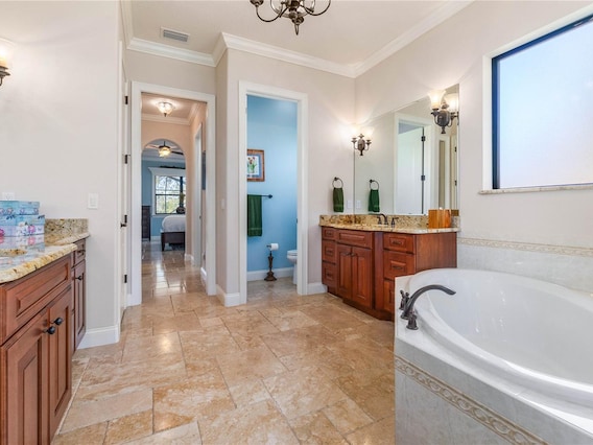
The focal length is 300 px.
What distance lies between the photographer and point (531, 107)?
7.28ft

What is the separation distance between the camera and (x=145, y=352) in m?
2.21

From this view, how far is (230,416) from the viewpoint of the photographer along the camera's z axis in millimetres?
1522

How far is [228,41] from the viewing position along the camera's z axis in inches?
126

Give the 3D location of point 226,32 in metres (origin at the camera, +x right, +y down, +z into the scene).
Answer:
(-0.74, -1.99, 3.14)

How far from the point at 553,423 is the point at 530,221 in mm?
1849

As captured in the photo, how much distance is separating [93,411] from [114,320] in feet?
3.02

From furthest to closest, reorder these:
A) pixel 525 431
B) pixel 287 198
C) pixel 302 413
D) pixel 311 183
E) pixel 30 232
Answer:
pixel 287 198
pixel 311 183
pixel 30 232
pixel 302 413
pixel 525 431

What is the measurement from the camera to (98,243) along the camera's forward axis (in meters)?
2.29

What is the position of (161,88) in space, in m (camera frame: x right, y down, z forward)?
(-1.53, -1.52, 3.39)

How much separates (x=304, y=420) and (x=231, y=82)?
10.4 feet

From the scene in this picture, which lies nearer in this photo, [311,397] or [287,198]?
[311,397]

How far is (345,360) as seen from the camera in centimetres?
207

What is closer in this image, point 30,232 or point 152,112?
point 30,232

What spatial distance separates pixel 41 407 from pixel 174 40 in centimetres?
346

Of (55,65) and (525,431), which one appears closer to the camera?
(525,431)

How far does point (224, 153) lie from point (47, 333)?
2448mm

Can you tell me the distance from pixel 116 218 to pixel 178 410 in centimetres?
150

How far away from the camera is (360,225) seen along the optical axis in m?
3.42

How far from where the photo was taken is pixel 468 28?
100 inches

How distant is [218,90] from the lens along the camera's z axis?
3.57 m

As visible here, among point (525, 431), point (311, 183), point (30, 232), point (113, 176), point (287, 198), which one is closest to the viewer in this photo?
point (525, 431)

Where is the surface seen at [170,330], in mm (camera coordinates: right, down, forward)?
(-1094, 940, 2608)
